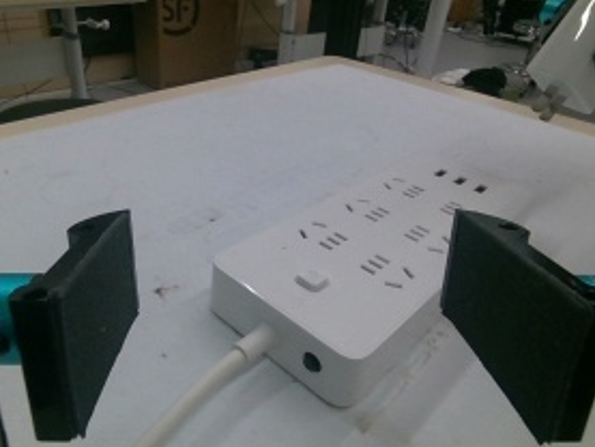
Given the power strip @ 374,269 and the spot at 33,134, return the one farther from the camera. The spot at 33,134.
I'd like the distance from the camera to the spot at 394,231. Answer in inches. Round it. 10 inches.
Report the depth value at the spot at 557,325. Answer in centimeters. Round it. 8 centimeters.
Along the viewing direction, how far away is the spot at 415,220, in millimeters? 271 millimeters.
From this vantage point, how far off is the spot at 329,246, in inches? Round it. 9 inches.
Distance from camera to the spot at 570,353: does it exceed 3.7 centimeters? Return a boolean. True
